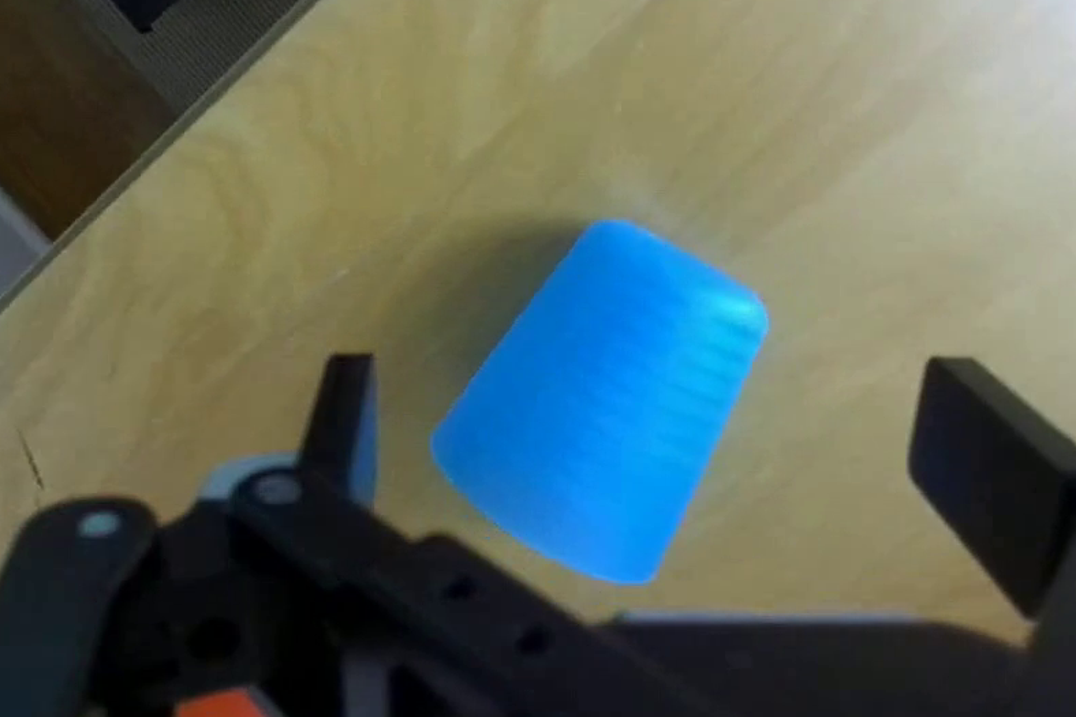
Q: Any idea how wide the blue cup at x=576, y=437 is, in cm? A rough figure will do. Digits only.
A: 6
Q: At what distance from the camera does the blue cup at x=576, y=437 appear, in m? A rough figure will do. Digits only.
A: 0.26
